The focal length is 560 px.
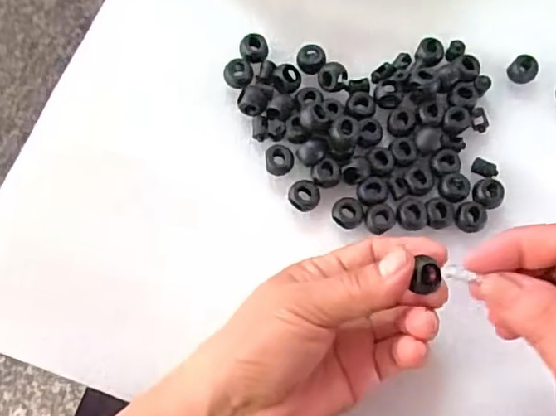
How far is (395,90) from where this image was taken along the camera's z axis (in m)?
0.34

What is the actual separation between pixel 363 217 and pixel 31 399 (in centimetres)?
67.3

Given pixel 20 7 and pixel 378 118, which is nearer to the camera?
pixel 378 118

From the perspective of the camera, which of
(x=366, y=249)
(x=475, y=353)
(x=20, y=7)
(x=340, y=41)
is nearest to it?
(x=366, y=249)

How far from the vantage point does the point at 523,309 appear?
0.726ft

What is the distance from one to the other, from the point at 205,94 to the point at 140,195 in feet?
0.24

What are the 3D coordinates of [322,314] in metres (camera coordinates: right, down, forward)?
(0.020, 0.048, 0.252)

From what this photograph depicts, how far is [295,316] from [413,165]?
0.419 feet

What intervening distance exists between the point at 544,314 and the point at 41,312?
247 mm

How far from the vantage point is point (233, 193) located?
334mm

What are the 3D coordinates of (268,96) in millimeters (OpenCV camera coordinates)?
(-6, -67, 339)

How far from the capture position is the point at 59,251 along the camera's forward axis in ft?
1.02

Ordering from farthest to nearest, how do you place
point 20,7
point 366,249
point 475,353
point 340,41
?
point 20,7, point 340,41, point 475,353, point 366,249

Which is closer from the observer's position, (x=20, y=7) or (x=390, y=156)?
(x=390, y=156)

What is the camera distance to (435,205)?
32.0 centimetres

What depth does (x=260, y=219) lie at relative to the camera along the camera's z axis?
1.086ft

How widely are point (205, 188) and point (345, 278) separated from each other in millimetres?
115

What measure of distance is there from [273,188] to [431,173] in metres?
0.09

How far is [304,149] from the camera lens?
12.96 inches

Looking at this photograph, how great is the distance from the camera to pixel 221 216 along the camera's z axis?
0.33 metres

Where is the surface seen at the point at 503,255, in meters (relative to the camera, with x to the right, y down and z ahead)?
(0.093, 0.020, 0.232)

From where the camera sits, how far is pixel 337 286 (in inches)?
10.05
